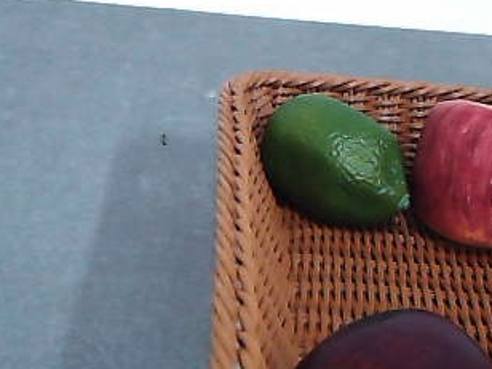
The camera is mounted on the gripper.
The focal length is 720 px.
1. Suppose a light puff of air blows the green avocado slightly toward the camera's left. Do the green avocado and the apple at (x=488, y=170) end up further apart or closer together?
further apart
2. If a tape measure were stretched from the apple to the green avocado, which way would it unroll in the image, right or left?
left
